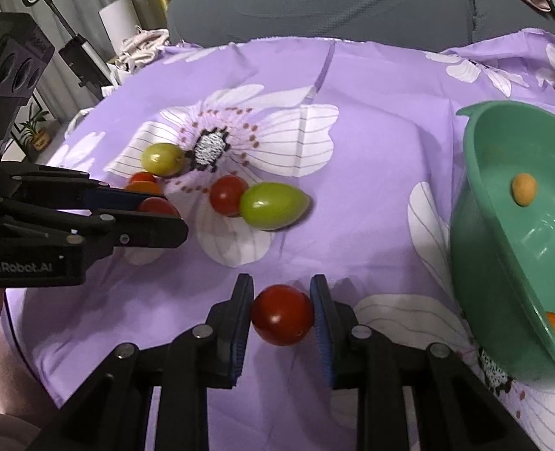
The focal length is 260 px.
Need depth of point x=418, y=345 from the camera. 9.6 cm
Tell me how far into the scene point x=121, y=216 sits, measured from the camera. 11.0 cm
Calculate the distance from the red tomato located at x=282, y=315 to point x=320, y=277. 2.6 cm
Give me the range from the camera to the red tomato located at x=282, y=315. 10.3 cm
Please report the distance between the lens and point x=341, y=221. 16.7 cm
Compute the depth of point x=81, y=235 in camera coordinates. 8.5 cm
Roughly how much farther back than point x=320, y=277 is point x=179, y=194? 11.0 cm
